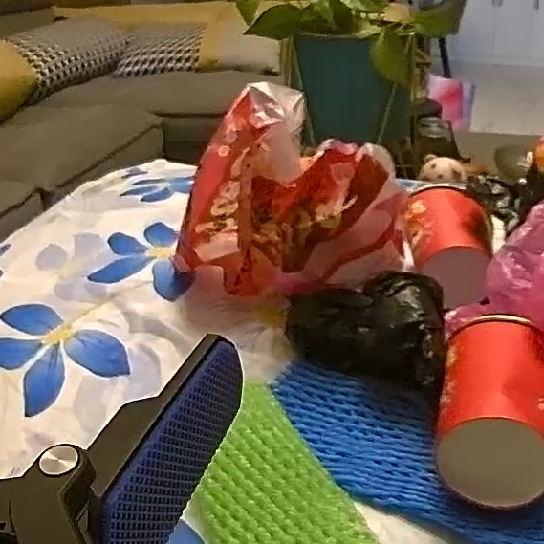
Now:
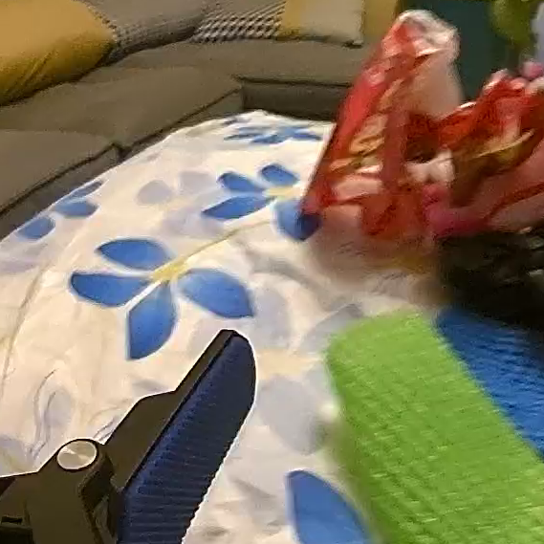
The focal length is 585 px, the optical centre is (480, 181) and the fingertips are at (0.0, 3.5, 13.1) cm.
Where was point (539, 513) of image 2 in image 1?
out of view
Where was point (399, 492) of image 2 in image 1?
[224, 531]
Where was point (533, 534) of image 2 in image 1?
out of view
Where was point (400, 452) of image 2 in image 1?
[225, 497]
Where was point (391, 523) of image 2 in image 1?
out of view
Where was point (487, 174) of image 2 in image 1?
[315, 241]
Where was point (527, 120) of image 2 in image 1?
[354, 186]
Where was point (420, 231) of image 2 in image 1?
[276, 288]
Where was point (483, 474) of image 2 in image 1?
[295, 517]
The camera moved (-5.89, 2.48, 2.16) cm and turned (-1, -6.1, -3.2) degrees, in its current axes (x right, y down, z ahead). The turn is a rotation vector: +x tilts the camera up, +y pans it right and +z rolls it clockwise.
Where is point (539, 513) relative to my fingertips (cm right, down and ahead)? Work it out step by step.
Match in image 1: out of view, so can't triangulate
Estimated depth ≈ 16.9 cm
Right of the camera ≈ 2.0 cm
Down from the camera ≈ 10.9 cm
Offset = (right, down, depth) - fingertips = (2.0, 10.9, 16.9) - (0.0, 3.5, 13.1) = (2.0, 7.4, 3.8) cm
Between the fingers? no
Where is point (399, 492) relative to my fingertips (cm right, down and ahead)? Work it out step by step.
Match in image 1: (224, 531)
Lens distortion: too large to triangulate
Estimated depth ≈ 17.1 cm
Right of the camera ≈ -2.7 cm
Down from the camera ≈ 10.2 cm
Offset = (right, down, depth) - fingertips = (-2.7, 10.2, 17.1) - (0.0, 3.5, 13.1) = (-2.7, 6.7, 4.0) cm
Between the fingers? no
